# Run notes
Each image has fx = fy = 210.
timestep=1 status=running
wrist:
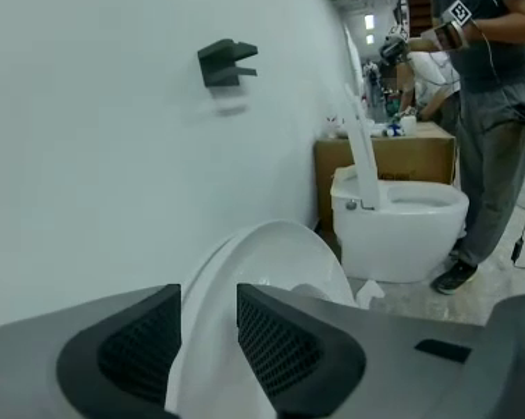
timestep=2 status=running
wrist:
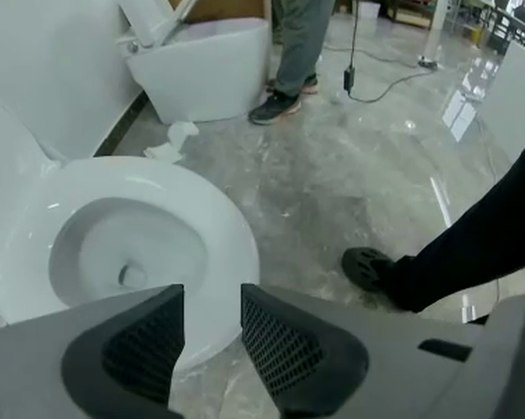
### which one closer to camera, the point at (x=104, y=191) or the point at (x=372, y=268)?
the point at (x=104, y=191)

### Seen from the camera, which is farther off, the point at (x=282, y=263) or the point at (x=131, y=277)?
the point at (x=282, y=263)

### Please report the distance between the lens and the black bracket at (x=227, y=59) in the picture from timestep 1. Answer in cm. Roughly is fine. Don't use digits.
forty-nine centimetres

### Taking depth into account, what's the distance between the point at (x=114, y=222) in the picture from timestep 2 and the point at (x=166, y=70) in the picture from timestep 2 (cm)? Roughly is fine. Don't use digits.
seventy-three centimetres

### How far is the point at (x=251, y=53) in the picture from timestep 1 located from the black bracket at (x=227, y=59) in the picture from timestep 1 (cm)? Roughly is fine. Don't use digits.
seven centimetres

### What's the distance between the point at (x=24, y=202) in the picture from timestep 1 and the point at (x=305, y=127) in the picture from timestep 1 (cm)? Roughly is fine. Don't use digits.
one hundred twenty-three centimetres

